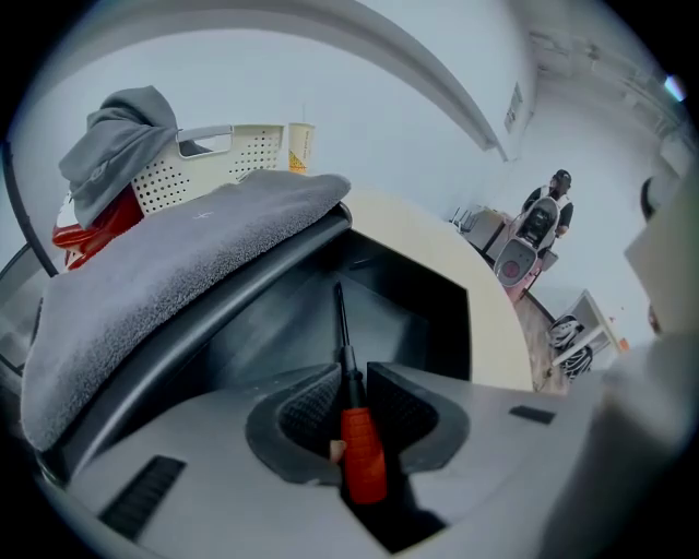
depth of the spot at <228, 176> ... 18 centimeters
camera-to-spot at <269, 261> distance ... 7 centimeters
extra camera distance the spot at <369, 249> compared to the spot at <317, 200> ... 3 centimeters
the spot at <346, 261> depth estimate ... 15 centimeters
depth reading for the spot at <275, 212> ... 9 centimeters
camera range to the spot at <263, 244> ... 7 centimeters
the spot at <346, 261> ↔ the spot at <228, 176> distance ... 22 centimeters
